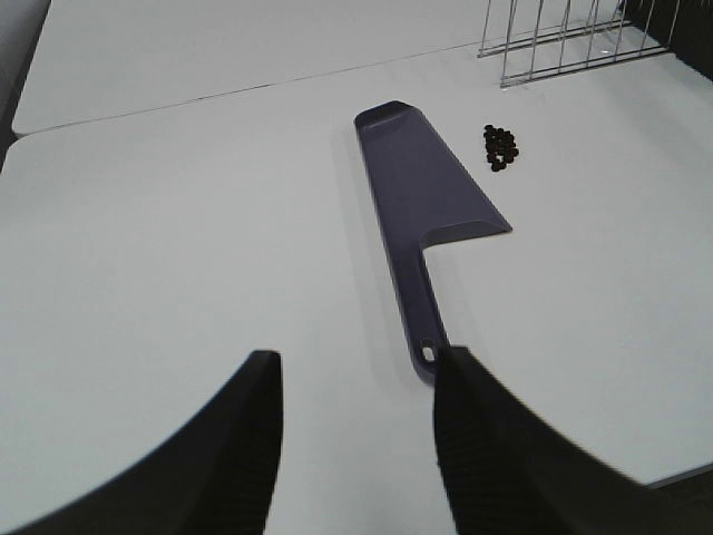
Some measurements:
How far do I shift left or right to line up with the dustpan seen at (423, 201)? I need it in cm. Right 7.2 centimeters.
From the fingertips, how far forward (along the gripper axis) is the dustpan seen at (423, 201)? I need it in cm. 40.3 centimeters.
